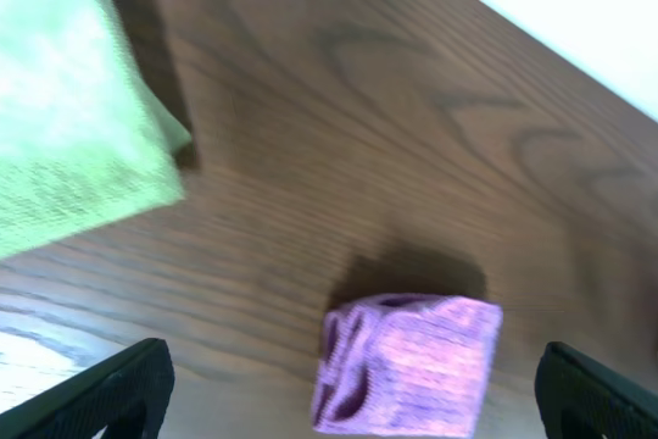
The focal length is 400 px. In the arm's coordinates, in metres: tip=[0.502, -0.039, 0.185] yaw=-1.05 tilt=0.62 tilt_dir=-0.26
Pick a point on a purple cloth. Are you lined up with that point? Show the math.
Purple cloth: at (408, 342)
Going straight down, the gripper lands at: (221, 262)
Offset right in the image ≈ 0.120 m
Offset up in the image ≈ -0.056 m
Image right, in the arm's axes = (cos(yaw), sin(yaw)) = (cos(-1.05), sin(-1.05)) = (0.498, -0.867)
Image up, in the arm's axes = (-sin(yaw), cos(yaw)) = (0.867, 0.498)
Move = offset right × image right + offset up × image up = 0.120 × (0.498, -0.867) + (-0.056) × (0.867, 0.498) = (0.011, -0.132) m
New position = tip + move = (0.502, -0.039) + (0.011, -0.132) = (0.513, -0.171) m
Distance to move = √(0.011² + (-0.132)²) = 0.132 m
Lined up (within 0.02 m)? 0.132 ≥ 0.02, so no
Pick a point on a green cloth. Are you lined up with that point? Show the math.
Green cloth: at (70, 134)
Going straight down, the gripper lands at: (221, 262)
Offset right in the image ≈ -0.076 m
Offset up in the image ≈ 0.070 m
Image right, in the arm's axes = (cos(yaw), sin(yaw)) = (cos(-1.05), sin(-1.05)) = (0.498, -0.867)
Image up, in the arm's axes = (-sin(yaw), cos(yaw)) = (0.867, 0.498)
Move = offset right × image right + offset up × image up = -0.076 × (0.498, -0.867) + 0.070 × (0.867, 0.498) = (0.023, 0.101) m
New position = tip + move = (0.502, -0.039) + (0.023, 0.101) = (0.525, 0.062) m
Distance to move = √(0.023² + 0.101²) = 0.104 m
Lined up (within 0.02 m)? 0.104 ≥ 0.02, so no
